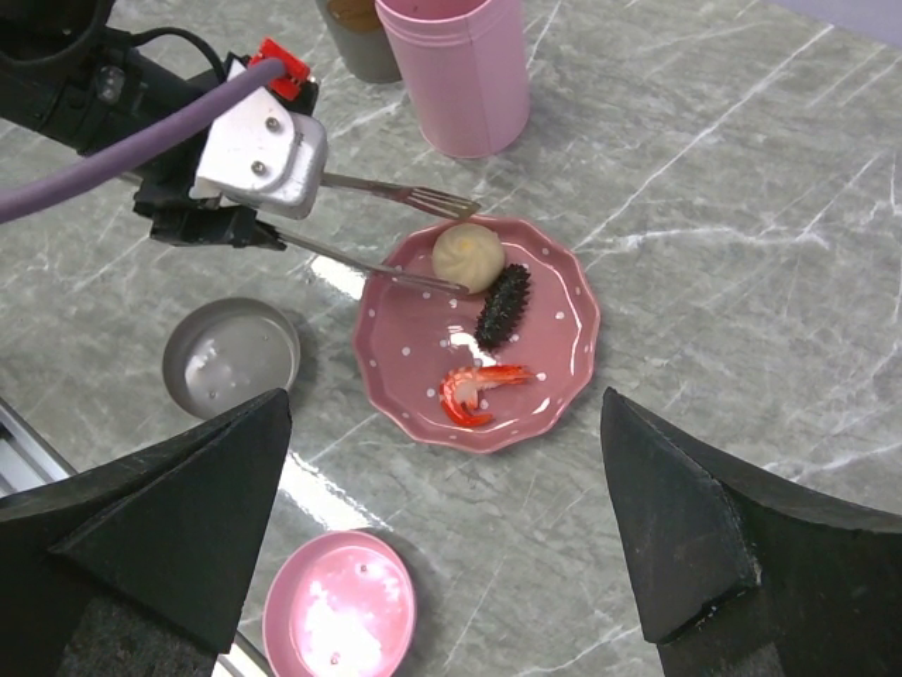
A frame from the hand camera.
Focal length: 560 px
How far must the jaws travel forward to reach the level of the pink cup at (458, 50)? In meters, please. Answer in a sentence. The remaining forward travel before the fingers are even with the pink cup at (458, 50) is 0.318 m.
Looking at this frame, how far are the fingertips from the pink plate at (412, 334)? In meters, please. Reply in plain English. Straight-line range from the fingertips to the pink plate at (412, 334): 0.313 m.
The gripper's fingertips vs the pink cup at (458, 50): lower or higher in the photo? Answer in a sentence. In the photo, the gripper's fingertips appear lower than the pink cup at (458, 50).
